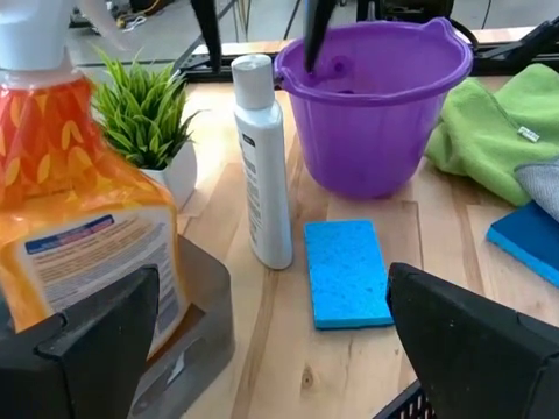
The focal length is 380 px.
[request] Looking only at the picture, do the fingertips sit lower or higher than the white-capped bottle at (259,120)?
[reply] lower
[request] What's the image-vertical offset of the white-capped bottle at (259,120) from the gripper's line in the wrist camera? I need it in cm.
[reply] up by 2.7
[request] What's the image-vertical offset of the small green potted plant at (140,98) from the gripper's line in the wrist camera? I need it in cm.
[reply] up by 3.7
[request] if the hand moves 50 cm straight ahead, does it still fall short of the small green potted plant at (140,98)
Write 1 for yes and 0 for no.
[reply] 0
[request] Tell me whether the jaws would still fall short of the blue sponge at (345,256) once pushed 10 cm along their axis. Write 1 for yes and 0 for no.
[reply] 1
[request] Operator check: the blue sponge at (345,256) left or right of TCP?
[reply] right
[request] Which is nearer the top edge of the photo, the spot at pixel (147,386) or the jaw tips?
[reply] the jaw tips
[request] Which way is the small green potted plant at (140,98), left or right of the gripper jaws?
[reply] left
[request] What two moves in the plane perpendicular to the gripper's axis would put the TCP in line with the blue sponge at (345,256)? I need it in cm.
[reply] right by 7.9, down by 9.1
